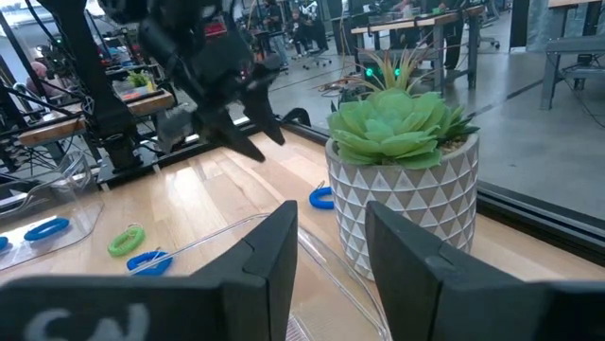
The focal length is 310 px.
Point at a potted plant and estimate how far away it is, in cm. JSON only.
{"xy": [402, 147], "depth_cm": 21.1}
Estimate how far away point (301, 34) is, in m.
4.319
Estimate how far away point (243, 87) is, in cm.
35.3
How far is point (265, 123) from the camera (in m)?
0.383
